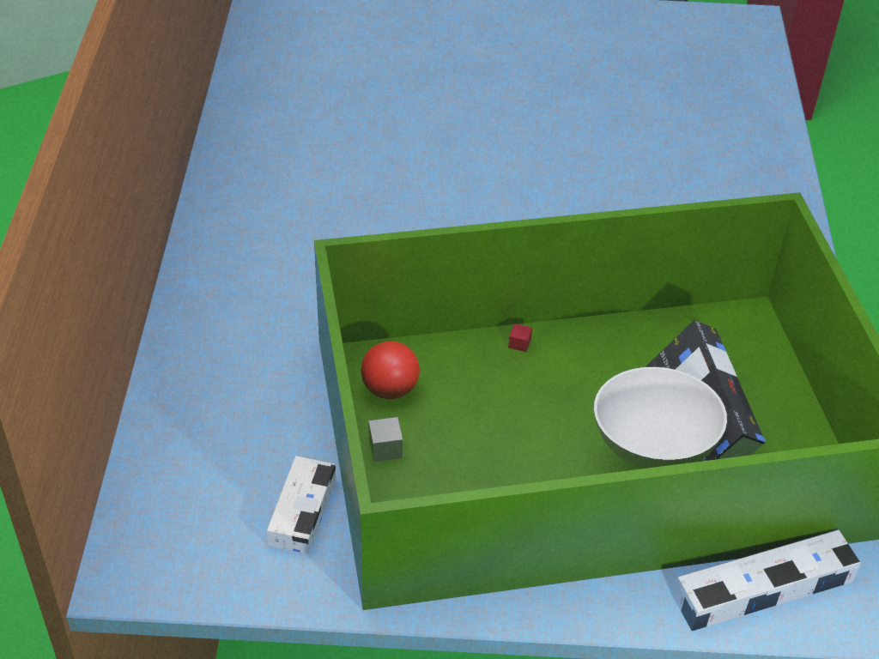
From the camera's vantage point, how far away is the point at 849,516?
4.962 ft

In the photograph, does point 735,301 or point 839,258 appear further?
point 839,258

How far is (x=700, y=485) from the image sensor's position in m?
1.419

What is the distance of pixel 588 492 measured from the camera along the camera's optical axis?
139.4cm

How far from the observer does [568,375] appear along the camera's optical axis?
1713mm

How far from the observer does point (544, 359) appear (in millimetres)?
1732

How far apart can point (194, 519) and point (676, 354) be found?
1.952 ft

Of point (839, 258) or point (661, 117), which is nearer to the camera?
point (661, 117)

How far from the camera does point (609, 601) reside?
1.491 metres

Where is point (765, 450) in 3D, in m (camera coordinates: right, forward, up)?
(0.384, 1.638, -0.143)

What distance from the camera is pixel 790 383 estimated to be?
171.4 cm

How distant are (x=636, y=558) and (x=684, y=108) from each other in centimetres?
85.6

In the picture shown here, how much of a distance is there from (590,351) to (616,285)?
91 millimetres

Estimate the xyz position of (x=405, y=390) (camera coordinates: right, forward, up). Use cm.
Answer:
(-4.0, 164.9, -7.3)

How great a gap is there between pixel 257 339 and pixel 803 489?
693 millimetres

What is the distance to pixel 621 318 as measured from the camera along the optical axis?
1.784m

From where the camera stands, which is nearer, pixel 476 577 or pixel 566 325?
pixel 476 577

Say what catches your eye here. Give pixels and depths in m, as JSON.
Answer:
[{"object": "box", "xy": [301, 504], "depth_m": 1.532}, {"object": "cube", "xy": [520, 337], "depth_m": 1.724}]
